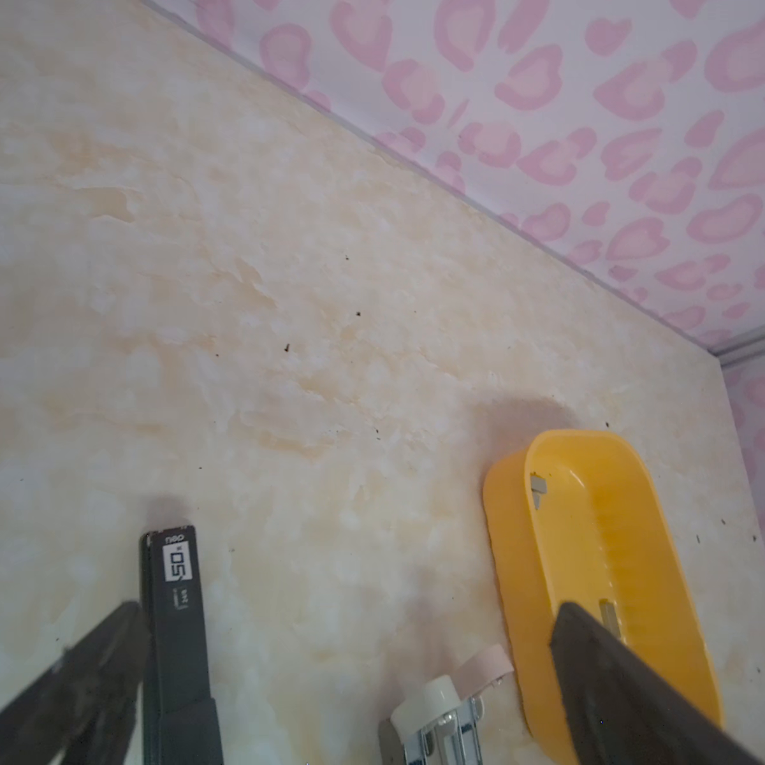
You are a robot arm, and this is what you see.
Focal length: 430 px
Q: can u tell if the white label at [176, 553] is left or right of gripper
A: Left.
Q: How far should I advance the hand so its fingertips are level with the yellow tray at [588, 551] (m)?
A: Approx. 0.239 m.
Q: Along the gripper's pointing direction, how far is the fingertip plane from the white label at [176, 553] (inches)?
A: Approx. 4.4 in.
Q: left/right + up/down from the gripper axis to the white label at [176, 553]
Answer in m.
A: Left 0.091 m, down 0.098 m.
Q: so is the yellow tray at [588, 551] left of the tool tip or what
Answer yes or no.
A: No.
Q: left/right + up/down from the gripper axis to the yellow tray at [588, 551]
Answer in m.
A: Right 0.241 m, down 0.236 m.
